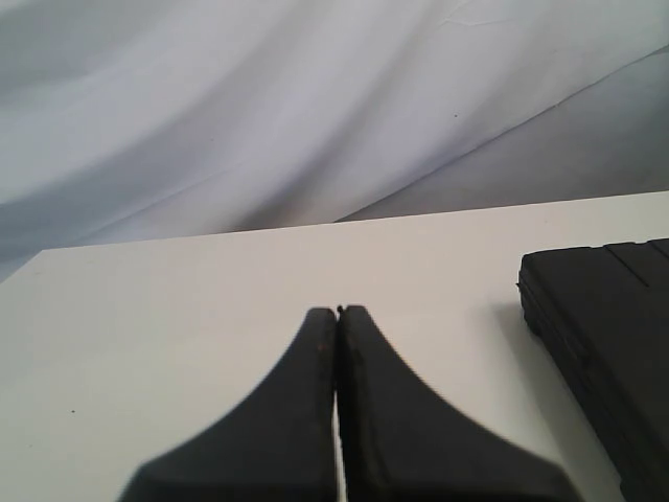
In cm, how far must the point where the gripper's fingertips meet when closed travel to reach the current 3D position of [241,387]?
32.9

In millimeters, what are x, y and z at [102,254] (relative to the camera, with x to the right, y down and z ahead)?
(-316, 37, 714)

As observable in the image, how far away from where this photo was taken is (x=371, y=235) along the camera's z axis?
66.2 centimetres

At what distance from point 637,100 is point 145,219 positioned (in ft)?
3.049

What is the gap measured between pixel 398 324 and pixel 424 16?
593 mm

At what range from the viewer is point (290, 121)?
0.924m

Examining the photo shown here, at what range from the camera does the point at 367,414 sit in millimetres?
72

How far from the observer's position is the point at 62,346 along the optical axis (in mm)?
514

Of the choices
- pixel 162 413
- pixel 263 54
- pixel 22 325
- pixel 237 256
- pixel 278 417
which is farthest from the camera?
pixel 263 54

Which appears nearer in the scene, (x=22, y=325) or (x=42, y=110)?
(x=22, y=325)

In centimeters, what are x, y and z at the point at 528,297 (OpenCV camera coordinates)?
(16.7, 5.9, 44.1)

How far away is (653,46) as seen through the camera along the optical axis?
0.876 m

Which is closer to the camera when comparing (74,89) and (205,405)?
(205,405)

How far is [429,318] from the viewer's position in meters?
0.479

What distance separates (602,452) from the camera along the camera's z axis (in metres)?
0.325

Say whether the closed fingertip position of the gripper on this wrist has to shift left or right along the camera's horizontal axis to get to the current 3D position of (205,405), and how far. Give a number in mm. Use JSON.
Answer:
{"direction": "left", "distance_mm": 102}

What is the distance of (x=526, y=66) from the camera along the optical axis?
35.02 inches

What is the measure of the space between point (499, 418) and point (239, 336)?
244 millimetres

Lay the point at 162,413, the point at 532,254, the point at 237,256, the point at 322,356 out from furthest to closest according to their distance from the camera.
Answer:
the point at 237,256, the point at 532,254, the point at 162,413, the point at 322,356

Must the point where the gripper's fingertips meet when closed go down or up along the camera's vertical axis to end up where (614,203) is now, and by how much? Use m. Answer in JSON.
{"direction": "up", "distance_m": 0.063}

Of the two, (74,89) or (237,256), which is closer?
(237,256)

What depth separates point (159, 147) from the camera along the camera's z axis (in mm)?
947

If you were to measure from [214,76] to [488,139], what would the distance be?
500 mm

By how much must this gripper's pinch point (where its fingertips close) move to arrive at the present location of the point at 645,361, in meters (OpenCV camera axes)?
(0.188, 0.049, 0.196)

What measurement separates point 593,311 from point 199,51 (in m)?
0.755

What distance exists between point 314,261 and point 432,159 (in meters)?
0.428

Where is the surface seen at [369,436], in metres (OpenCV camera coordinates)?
(0.005, 0.027, 0.066)
